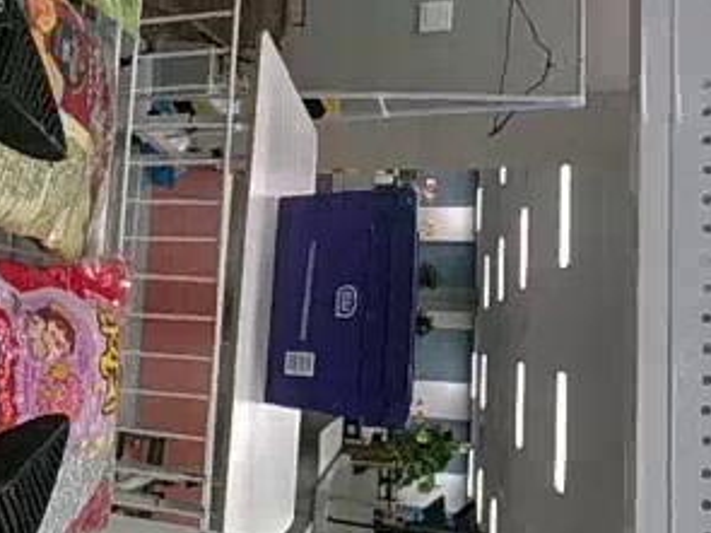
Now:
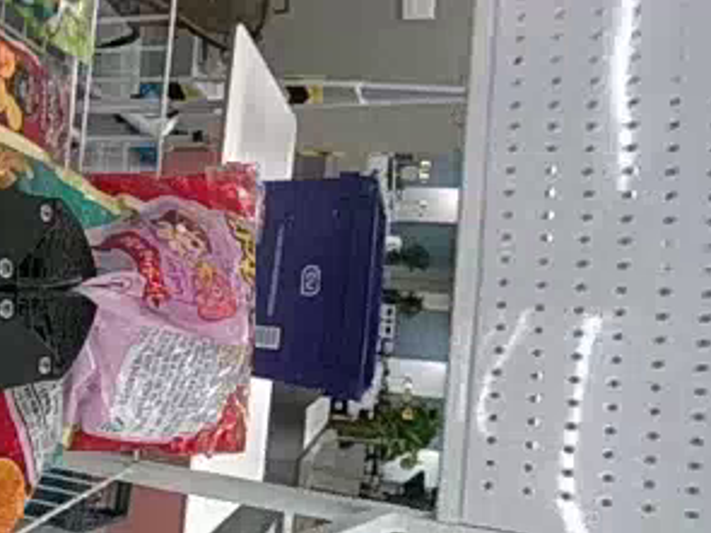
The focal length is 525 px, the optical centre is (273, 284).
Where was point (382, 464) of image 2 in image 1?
[397, 488]
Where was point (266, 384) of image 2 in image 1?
[293, 413]
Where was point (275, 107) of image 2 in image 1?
[299, 119]
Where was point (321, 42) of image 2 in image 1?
[337, 56]
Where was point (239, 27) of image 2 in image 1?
[264, 34]
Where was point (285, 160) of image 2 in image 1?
[309, 174]
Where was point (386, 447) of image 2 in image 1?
[402, 471]
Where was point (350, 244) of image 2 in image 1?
[389, 260]
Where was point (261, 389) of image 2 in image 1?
[288, 419]
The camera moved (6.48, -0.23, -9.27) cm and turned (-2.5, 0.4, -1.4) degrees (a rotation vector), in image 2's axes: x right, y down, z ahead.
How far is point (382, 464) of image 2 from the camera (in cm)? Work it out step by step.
Same point in image 1: (397, 488)
Lens distortion: small
Without the rotation = (397, 488) rotated by (2.5, -0.4, 1.4) degrees = (387, 465)
Parallax in x = 387 - 382 = 5 px, too small to triangulate
Depth by eye ≈ 788.9 cm
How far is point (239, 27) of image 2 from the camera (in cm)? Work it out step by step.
Same point in image 1: (264, 34)
Lens distortion: small
Without the rotation = (264, 34) rotated by (2.5, -0.4, 1.4) degrees = (267, 5)
Parallax in x = 267 - 239 = 28 px
Pixels from centre = 267 - 273 = -6 px
Depth = (focal length · move right - pixels from centre · move ahead) / parallax = (525 · 6.48 - (-6) · (-9.27)) / 28 = (3402 - 55.62) / 28 = 3346.38 / 28 = 119.5 cm
